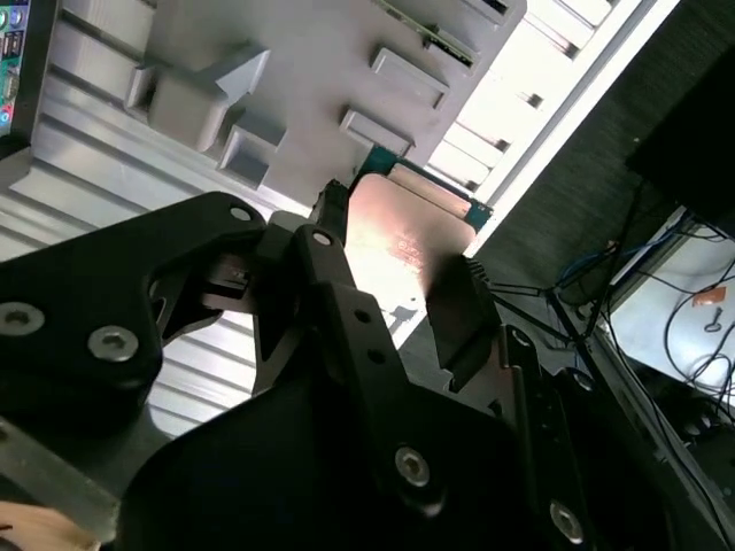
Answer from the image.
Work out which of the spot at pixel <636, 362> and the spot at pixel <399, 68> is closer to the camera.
spot at pixel <399, 68>
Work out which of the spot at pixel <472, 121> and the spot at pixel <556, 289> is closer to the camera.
spot at pixel <472, 121>
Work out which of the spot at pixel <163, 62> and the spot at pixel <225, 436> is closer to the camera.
spot at pixel <225, 436>
